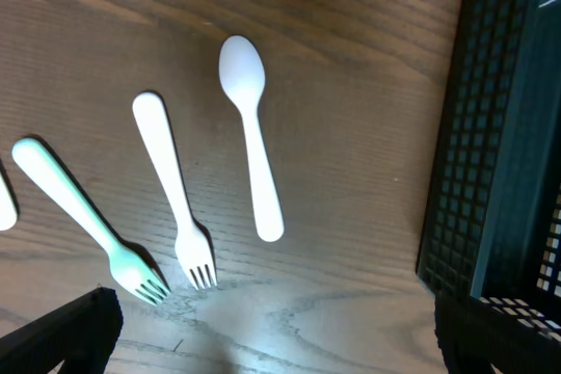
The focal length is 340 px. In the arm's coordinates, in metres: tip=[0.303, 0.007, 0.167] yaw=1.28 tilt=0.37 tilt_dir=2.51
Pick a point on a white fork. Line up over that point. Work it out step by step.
White fork: pixel (192, 247)
Going straight down, the gripper lands at: (243, 205)
Error right in the image ≈ -0.040 m
Error up in the image ≈ -0.034 m
Image right, in the arm's axes = (cos(yaw), sin(yaw)) = (cos(1.28), sin(1.28)) = (0.287, 0.958)
Image up, in the arm's axes = (-sin(yaw), cos(yaw)) = (-0.958, 0.287)
Move = error right · image right + error up · image up = -0.040 · (0.287, 0.958) + (-0.034) · (-0.958, 0.287) = (0.021, -0.048) m
Target = tip + move = (0.303, 0.007) + (0.021, -0.048) = (0.324, -0.041) m
Length of the move = √(0.021² + (-0.048)²) = 0.052 m
Lined up before the move (within 0.02 m)? 0.052 ≥ 0.02, so no
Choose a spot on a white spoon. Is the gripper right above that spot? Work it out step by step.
White spoon: pixel (241, 65)
Going straight down, the gripper lands at: (243, 205)
Error right in the image ≈ -0.002 m
Error up in the image ≈ 0.107 m
Image right, in the arm's axes = (cos(yaw), sin(yaw)) = (cos(1.28), sin(1.28)) = (0.287, 0.958)
Image up, in the arm's axes = (-sin(yaw), cos(yaw)) = (-0.958, 0.287)
Move = error right · image right + error up · image up = -0.002 · (0.287, 0.958) + 0.107 · (-0.958, 0.287) = (-0.103, 0.029) m
Target = tip + move = (0.303, 0.007) + (-0.103, 0.029) = (0.200, 0.036) m
Length of the move = √((-0.103)² + 0.029²) = 0.107 m
Lined up (within 0.02 m)? 0.107 ≥ 0.02, so no
